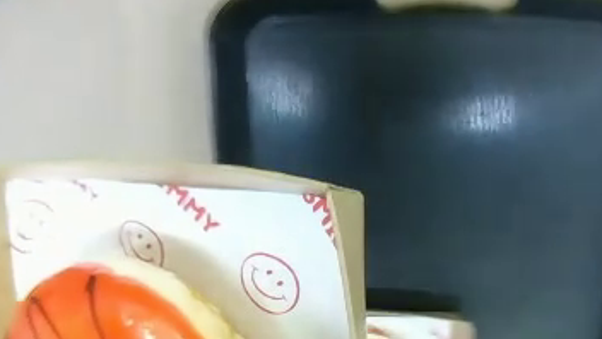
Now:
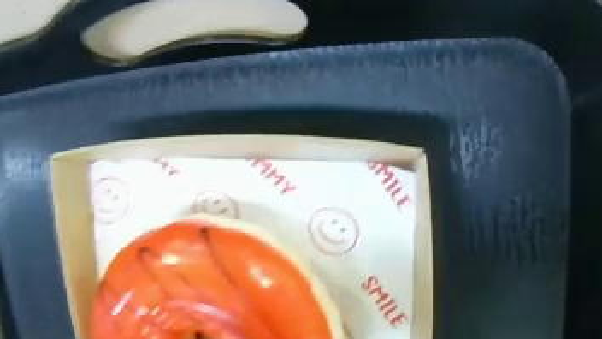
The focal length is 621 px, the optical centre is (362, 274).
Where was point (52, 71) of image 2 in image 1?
[332, 7]
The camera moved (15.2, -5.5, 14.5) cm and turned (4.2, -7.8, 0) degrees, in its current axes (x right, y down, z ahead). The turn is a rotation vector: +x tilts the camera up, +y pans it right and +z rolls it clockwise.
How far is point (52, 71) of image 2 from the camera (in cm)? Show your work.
In image 1: (332, 7)
Lens distortion: too large to triangulate
Depth by eye ≈ 21.3 cm
